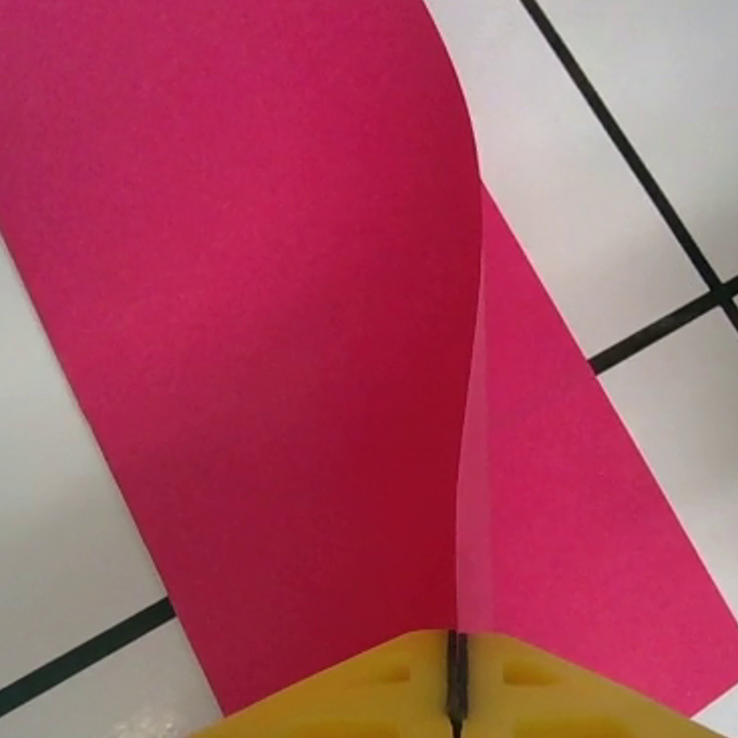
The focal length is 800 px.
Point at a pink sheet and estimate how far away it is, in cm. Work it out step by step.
Pixel: (358, 431)
Opposite edges: (108, 466), (524, 258)
Apparent size = √((524 − 108)² + (466 − 258)²) = 465 px
Actual size ≈ 9.4 cm
Depth = focal length × actual size ÷ apparent size = 800 × 9.4 ÷ 465 = 16.2 cm
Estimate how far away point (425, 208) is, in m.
0.172
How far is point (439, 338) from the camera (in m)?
0.164
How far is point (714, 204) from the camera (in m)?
0.190
